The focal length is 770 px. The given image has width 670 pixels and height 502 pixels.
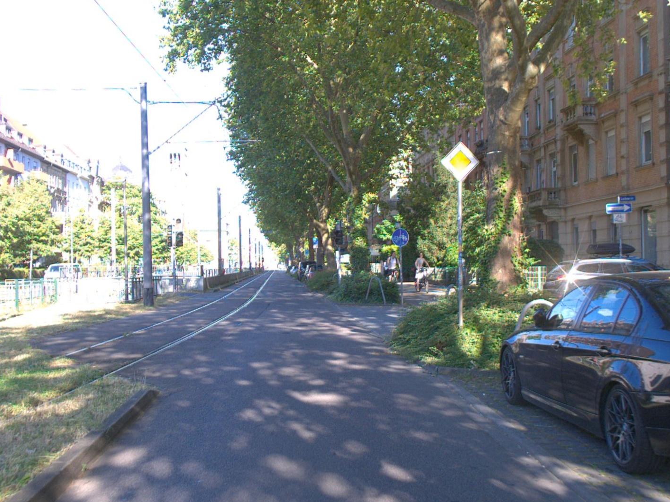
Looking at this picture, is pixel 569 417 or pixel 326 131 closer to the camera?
pixel 569 417

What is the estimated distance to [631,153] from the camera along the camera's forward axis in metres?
34.0

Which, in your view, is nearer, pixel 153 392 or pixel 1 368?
pixel 153 392

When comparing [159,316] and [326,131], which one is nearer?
[159,316]

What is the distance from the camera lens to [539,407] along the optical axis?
766 centimetres

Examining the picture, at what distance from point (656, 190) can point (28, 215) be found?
44916 mm

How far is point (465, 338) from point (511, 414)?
3189 mm

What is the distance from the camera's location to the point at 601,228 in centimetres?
3751

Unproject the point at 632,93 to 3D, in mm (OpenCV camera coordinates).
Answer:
(12894, -6546, 33745)

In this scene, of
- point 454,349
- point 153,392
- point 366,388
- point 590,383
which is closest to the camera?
point 590,383

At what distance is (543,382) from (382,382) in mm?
3325

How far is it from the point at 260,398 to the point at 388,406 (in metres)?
1.48

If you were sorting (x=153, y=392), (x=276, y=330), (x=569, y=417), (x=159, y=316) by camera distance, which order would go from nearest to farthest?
(x=569, y=417)
(x=153, y=392)
(x=276, y=330)
(x=159, y=316)

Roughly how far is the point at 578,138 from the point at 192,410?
114 feet

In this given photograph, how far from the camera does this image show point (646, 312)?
5.56 m

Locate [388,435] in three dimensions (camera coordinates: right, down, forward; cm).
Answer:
(49, 162, 704)

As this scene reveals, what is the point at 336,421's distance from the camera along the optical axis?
7.69m

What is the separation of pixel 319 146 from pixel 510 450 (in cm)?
3460

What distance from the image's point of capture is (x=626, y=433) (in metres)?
5.80

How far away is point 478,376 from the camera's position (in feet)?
33.8

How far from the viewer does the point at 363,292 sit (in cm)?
2851

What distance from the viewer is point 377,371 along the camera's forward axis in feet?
37.2

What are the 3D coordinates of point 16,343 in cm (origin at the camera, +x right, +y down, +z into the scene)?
(-649, 180, 1538)
